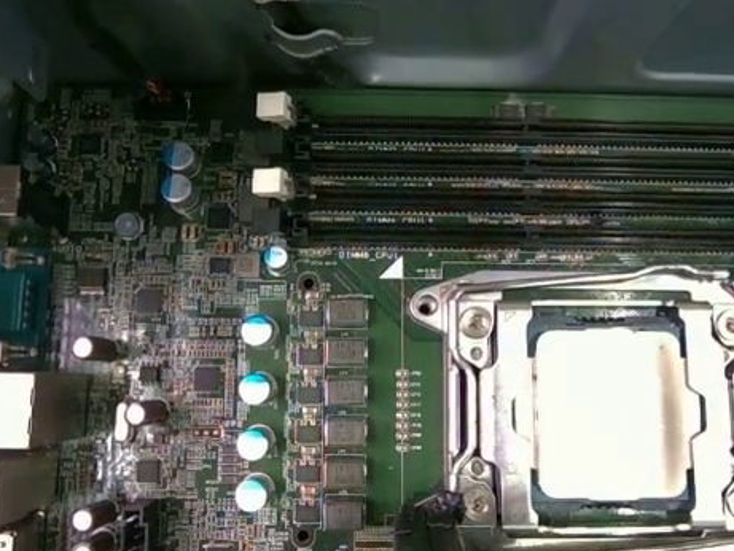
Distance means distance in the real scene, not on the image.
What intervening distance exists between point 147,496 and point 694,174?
0.574ft

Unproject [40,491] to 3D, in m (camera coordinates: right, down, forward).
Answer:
(-0.082, 0.054, 0.159)

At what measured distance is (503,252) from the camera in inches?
6.90

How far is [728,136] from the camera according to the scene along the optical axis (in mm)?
178

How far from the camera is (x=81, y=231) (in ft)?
0.582

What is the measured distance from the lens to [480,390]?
0.164 metres

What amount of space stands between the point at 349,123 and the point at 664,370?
0.355 feet

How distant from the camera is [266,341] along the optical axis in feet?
0.541

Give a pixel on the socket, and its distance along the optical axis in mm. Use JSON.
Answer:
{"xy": [612, 416], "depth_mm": 161}

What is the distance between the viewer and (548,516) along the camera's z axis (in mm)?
161

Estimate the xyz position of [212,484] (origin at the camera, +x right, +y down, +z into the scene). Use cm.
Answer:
(-4.1, 5.5, 16.6)

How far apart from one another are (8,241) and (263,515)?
0.336 ft

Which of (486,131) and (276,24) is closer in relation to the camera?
(276,24)

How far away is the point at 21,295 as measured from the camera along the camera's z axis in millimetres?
166

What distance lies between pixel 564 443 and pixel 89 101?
16.2 cm

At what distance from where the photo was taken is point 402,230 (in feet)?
0.577
